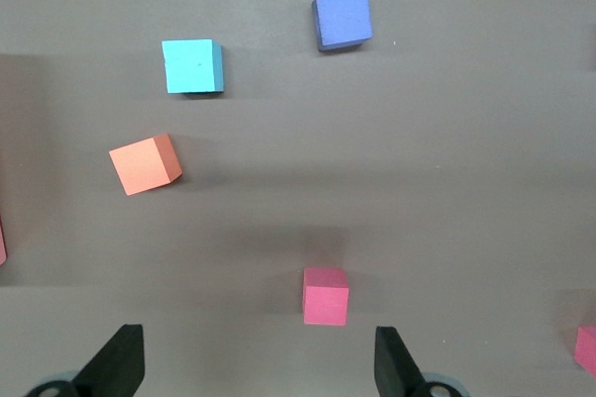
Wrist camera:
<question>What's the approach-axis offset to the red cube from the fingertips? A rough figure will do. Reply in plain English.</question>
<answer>Along where the gripper points, the separation between its tips and the red cube is 36 centimetres.</answer>
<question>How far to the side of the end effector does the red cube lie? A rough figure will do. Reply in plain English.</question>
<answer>To line the gripper up with the red cube, it needs to move 6 centimetres right.</answer>
